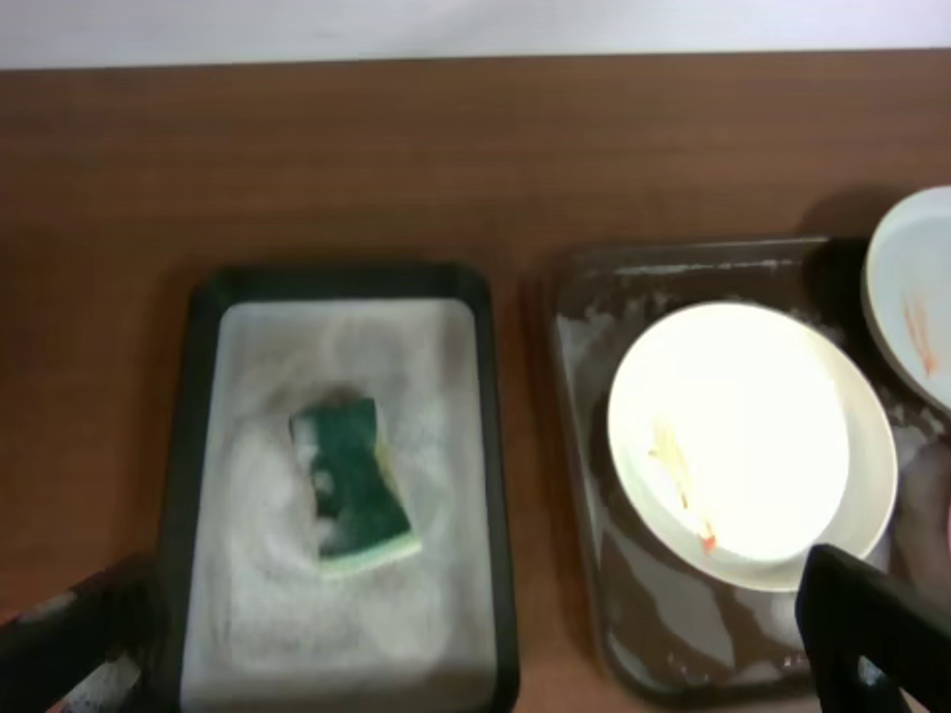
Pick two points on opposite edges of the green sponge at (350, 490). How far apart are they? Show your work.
Actual size ≈ 9.6 cm
Opposite edges: (323, 405), (374, 565)
Size in pixels = √((374 − 323)² + (565 − 405)²) = 168 px
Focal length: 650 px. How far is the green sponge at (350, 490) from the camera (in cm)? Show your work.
Depth = focal length × actual size / size in pixels = 650 × 9.6 / 168 = 37.1 cm
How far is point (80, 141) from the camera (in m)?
0.489
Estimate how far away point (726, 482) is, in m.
0.413
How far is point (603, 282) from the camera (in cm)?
46.8
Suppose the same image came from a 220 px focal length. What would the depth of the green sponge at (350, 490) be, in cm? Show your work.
Depth = focal length × actual size / size in pixels = 220 × 9.6 / 168 = 12.6 cm
